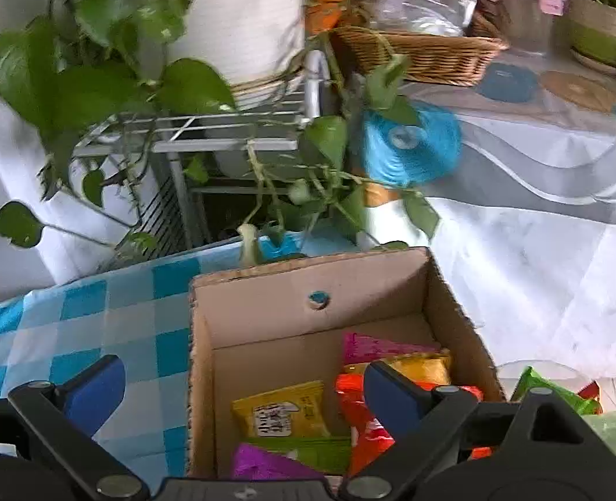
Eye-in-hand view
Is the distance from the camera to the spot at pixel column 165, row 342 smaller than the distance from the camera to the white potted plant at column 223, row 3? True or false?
False.
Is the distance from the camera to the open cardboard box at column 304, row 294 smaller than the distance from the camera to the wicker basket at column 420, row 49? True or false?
True.
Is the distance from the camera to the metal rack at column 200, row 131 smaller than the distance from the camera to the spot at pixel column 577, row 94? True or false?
True.
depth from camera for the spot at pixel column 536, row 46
About 0.536 metres.
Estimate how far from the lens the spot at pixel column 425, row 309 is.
About 0.364 metres.
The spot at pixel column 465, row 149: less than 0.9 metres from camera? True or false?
True.
